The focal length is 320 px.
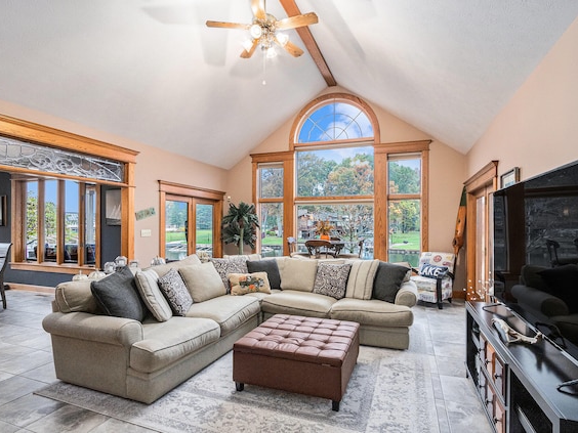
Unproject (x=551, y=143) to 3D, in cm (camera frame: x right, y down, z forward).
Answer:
(191, -53, 223)

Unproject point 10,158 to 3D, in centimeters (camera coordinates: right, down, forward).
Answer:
(-307, -65, 361)

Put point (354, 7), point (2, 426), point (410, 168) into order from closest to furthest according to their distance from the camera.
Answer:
point (2, 426) < point (354, 7) < point (410, 168)

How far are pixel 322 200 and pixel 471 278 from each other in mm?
3161

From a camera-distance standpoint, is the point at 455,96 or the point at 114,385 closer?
the point at 114,385

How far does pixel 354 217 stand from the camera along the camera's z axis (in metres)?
6.59

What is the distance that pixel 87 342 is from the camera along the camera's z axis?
8.16 ft

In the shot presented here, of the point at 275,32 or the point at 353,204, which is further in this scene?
the point at 353,204

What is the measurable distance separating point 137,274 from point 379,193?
475cm

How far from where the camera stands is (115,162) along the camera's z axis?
15.8ft

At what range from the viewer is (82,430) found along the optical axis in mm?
2058

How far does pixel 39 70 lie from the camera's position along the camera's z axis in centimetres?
333

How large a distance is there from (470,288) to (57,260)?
25.1 feet

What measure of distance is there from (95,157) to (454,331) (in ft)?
17.4

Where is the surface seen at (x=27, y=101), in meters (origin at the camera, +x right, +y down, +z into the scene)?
(-2.88, -1.27, 3.59)

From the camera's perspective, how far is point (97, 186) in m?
6.22

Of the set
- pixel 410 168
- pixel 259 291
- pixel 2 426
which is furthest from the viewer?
pixel 410 168

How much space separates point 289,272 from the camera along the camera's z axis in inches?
174

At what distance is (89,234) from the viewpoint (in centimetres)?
629

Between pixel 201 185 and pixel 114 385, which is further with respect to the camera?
pixel 201 185

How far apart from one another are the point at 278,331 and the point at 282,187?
15.3 ft

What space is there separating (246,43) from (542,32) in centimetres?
282

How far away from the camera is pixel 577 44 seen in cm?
186
